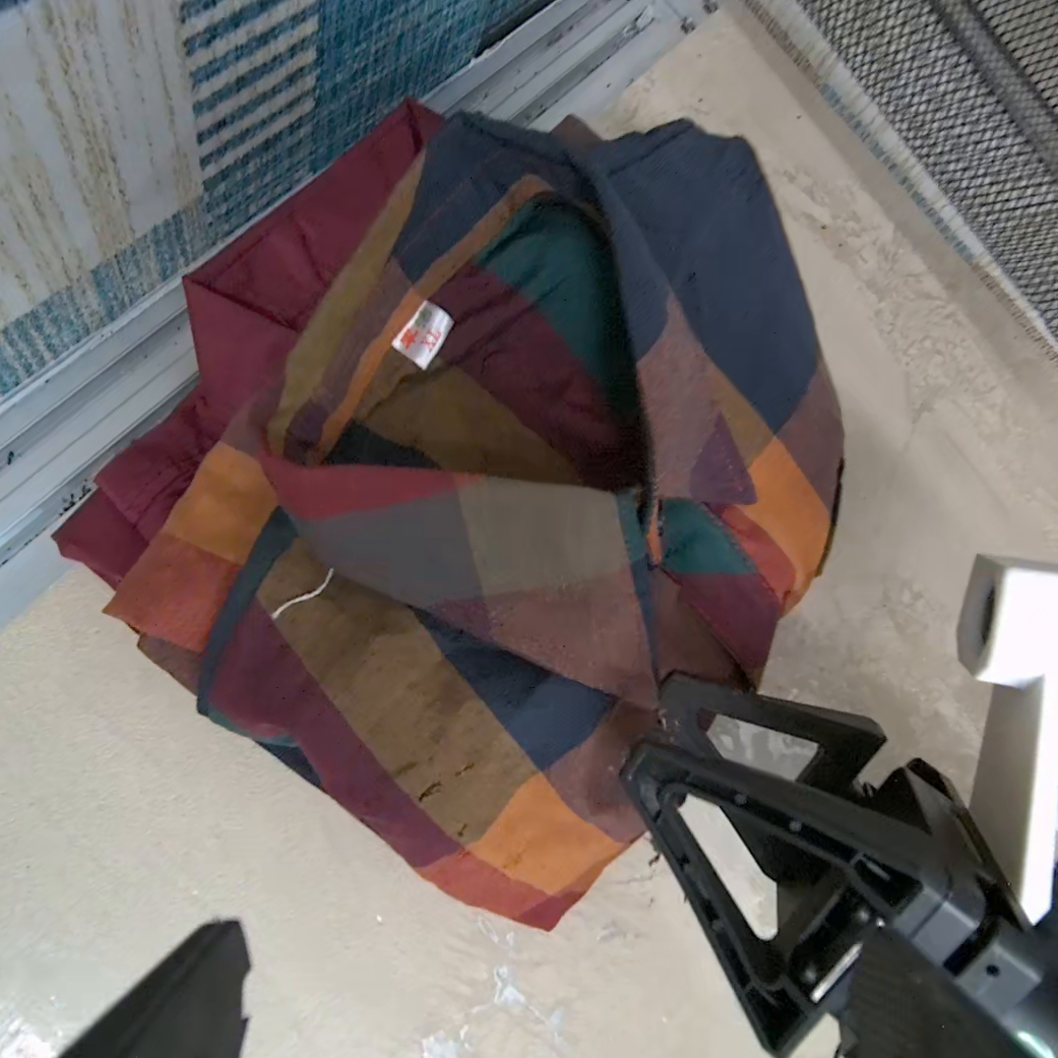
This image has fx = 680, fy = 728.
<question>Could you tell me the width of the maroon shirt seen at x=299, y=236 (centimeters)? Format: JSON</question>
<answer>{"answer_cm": 25.9}</answer>
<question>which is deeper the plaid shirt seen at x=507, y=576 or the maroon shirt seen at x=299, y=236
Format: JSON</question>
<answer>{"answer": "maroon shirt"}</answer>
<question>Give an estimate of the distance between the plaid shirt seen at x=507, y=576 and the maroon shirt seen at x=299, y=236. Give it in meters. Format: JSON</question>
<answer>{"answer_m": 0.171}</answer>
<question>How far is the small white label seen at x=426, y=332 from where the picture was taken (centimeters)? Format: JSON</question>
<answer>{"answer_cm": 23.9}</answer>
